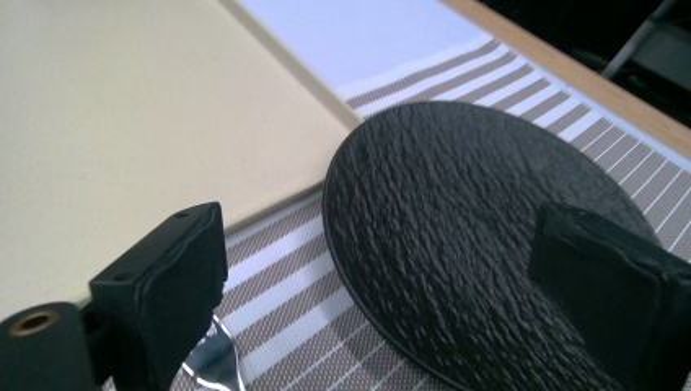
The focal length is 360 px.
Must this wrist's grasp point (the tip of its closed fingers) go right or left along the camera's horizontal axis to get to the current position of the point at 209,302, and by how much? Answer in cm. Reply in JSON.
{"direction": "left", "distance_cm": 4.1}

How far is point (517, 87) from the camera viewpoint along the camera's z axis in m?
0.345

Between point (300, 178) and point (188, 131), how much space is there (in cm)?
8.8

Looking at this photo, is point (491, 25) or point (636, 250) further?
point (491, 25)

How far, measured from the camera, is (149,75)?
10.94 inches

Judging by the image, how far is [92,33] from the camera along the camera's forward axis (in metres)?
0.298

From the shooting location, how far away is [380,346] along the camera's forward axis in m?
0.180

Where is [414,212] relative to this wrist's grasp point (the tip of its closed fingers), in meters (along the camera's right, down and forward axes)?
(0.035, 0.004, 0.109)

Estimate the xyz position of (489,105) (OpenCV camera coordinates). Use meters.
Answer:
(0.131, -0.082, 0.321)

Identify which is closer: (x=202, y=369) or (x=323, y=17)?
(x=202, y=369)

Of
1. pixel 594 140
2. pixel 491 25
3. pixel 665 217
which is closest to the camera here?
pixel 665 217

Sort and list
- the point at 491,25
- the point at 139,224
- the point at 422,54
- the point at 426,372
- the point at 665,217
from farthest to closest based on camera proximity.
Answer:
the point at 491,25
the point at 422,54
the point at 665,217
the point at 139,224
the point at 426,372

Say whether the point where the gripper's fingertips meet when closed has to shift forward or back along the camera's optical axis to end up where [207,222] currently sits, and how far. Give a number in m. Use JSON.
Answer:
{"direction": "back", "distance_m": 0.027}

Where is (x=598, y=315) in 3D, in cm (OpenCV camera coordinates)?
(5.3, 2.5, 7.3)

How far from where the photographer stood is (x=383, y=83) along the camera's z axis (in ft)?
1.046

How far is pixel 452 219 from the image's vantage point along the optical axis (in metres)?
0.224

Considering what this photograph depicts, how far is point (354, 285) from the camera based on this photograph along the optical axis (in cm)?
17.3

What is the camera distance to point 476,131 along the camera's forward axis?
0.269 meters

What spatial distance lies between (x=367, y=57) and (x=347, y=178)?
175 mm

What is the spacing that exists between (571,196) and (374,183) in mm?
140

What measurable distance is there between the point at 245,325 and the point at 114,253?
0.082 meters

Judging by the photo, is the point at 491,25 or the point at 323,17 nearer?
the point at 323,17

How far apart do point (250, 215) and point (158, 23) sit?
232mm

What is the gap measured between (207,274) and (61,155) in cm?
20.6

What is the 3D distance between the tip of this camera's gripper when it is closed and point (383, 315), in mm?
76

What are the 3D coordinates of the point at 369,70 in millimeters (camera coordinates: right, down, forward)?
(22, -115, 328)

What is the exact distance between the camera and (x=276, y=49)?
31.3cm
